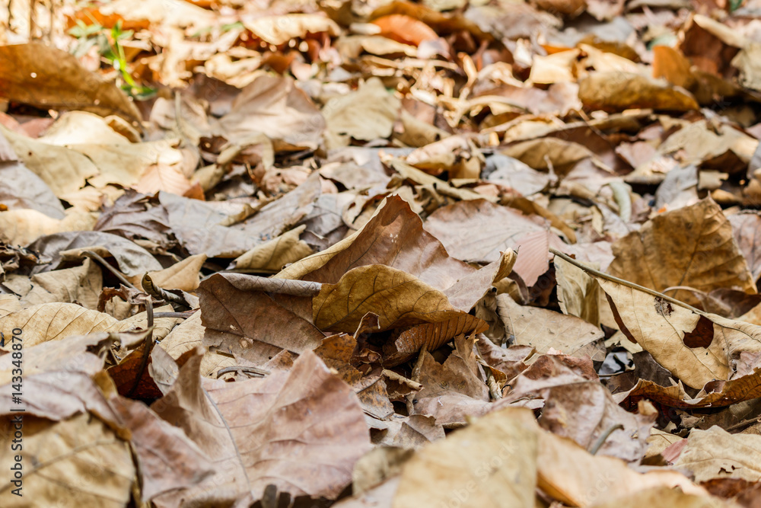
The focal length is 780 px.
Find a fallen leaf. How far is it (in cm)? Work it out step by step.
Position in the image: (684, 254)
Endpoints: (614, 252), (742, 255)
Size in the image = √((742 − 614)² + (255 − 252)²) = 128 px
Real size ≈ 8.1 cm
Distance = focal length × real size ÷ size in the image = 780 × 8.1 ÷ 128 = 49.4 cm
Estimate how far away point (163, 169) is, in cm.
60.7
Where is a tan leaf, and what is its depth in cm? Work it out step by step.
Position in the image: (270, 431)
Endpoints: (151, 407), (367, 439)
Size in the image = √((367 − 151)² + (439 − 407)²) = 218 px
Real size ≈ 8.9 cm
Distance = focal length × real size ÷ size in the image = 780 × 8.9 ÷ 218 = 31.8 cm
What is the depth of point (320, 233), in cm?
51.0
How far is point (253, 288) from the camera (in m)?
0.387
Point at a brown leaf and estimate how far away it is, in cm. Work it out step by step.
Position in the image: (385, 249)
Endpoints: (275, 276), (473, 269)
Size in the image = √((473 − 275)² + (276 − 269)²) = 198 px
Real size ≈ 10.4 cm
Distance = focal length × real size ÷ size in the image = 780 × 10.4 ÷ 198 = 41.0 cm
